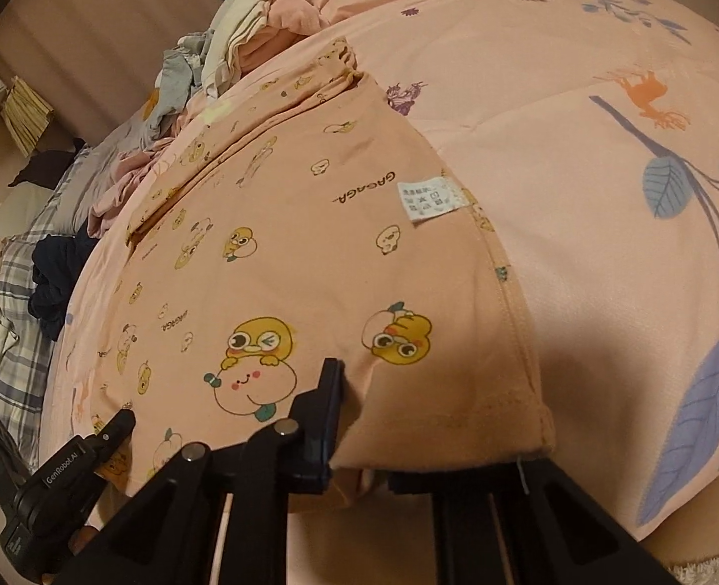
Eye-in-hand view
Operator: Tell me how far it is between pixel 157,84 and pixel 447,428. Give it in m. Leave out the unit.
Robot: 1.097
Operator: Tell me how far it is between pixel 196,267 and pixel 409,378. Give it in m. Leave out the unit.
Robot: 0.172
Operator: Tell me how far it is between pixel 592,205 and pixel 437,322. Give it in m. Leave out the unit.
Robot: 0.081
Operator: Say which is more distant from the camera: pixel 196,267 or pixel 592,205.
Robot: pixel 196,267
